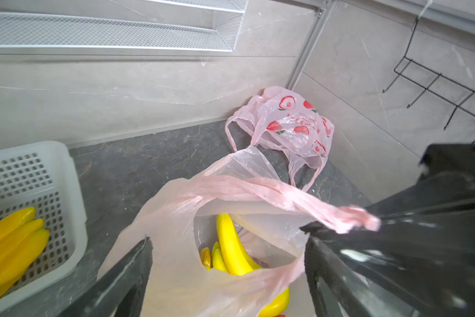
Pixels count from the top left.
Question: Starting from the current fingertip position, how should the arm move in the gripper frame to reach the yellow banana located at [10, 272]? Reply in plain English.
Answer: Travel 32.7 centimeters left, 19.7 centimeters down and 10.6 centimeters forward.

